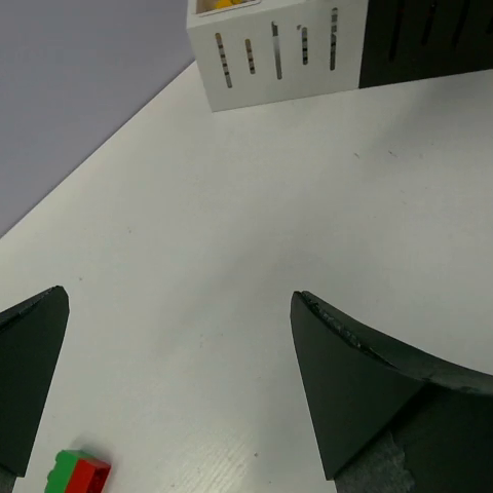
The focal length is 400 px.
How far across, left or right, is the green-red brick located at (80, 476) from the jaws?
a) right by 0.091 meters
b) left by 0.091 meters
b) left by 0.091 meters
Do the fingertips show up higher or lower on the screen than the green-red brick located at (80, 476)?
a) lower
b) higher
b) higher
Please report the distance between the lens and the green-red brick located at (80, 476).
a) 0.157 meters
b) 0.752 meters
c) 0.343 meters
c) 0.343 meters
